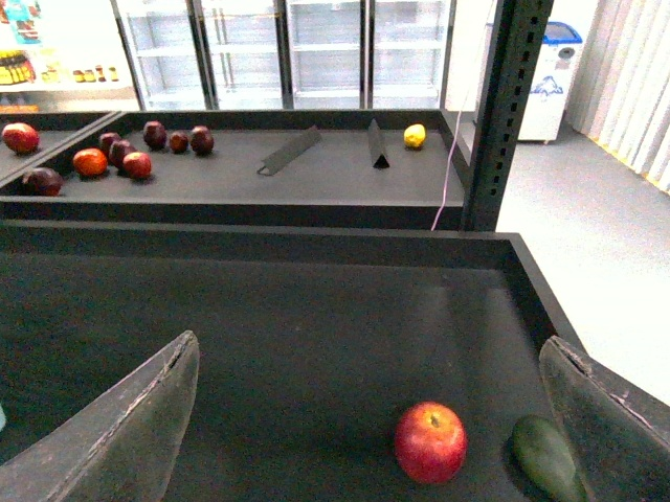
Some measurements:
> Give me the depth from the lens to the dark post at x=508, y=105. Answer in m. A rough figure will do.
0.67 m
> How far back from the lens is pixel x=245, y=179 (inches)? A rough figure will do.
46 in
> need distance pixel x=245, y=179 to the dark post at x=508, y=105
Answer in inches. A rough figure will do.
29 in
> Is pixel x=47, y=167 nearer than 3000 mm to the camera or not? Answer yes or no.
yes
